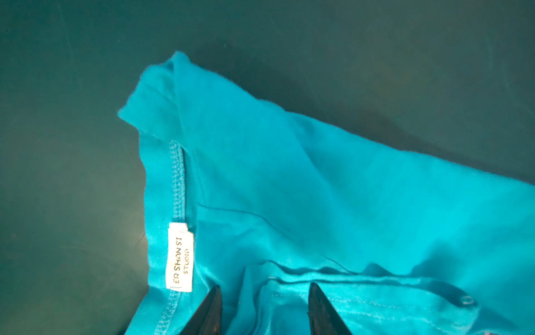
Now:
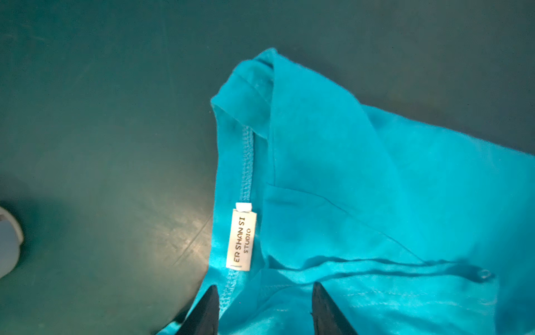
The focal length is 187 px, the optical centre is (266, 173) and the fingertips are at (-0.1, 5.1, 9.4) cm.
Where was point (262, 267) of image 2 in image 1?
[202, 289]
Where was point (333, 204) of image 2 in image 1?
[269, 224]
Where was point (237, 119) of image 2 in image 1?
[152, 134]
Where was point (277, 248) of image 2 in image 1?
[215, 270]
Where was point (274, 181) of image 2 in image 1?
[205, 202]
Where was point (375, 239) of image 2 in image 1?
[315, 260]
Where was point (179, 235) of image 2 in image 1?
[112, 256]
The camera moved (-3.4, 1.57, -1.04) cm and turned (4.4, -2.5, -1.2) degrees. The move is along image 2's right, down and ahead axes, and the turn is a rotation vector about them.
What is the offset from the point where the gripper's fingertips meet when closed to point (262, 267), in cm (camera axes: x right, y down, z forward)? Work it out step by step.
In image 1: (202, 289)
Lens distortion: small
Corrected for the turn = (202, 289) rotated by (-4.4, 2.5, 1.2) degrees = (205, 307)
Disparity in x = 205 - 262 = -57 px
Pixels from centre = 205 - 266 = -61 px
Depth = (focal length * move right - pixels from centre * move ahead) / disparity = (187 * (-3.4) - (-61) * (-1.04)) / (-57) = (-635.8 - 63.44) / (-57) = -699.24 / (-57) = 12.3 cm
Right of the camera: about -0.2 cm
Down from the camera: about 5.7 cm
From the fingertips = (right, down, depth) - fingertips = (-0.2, 5.7, 12.3) - (-0.1, 5.1, 9.4) = (-0.1, 0.6, 2.9) cm
Between the fingers? no
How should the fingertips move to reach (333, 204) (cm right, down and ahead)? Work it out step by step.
In image 1: (269, 224)
Lens distortion: small
Corrected for the turn = (269, 224) rotated by (-4.4, 2.5, 1.2) degrees = (276, 240)
Disparity in x = 276 - 333 = -57 px
Pixels from centre = 276 - 266 = 10 px
Depth = (focal length * move right - pixels from centre * move ahead) / disparity = (187 * (-3.4) - 10 * (-1.04)) / (-57) = (-635.8 - (-10.4)) / (-57) = -625.4 / (-57) = 11.0 cm
Right of the camera = (x - centre x) * depth / focal length = (333 - 266) * 11.0 / 187 = 3.9 cm
Down from the camera = (y - centre y) * depth / focal length = (204 - 173) * 11.0 / 187 = 1.8 cm
From the fingertips = (right, down, depth) - fingertips = (3.9, 1.8, 11.0) - (-0.1, 5.1, 9.4) = (4.0, -3.3, 1.6) cm
Between the fingers? no
